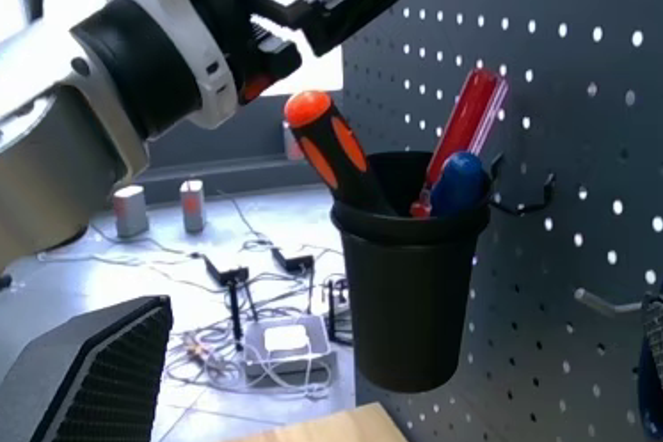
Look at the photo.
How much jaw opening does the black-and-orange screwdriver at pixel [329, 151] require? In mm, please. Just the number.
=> 23
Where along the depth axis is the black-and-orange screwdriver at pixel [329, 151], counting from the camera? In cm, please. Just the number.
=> 30.9
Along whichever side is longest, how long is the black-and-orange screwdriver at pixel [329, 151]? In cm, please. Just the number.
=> 6.2
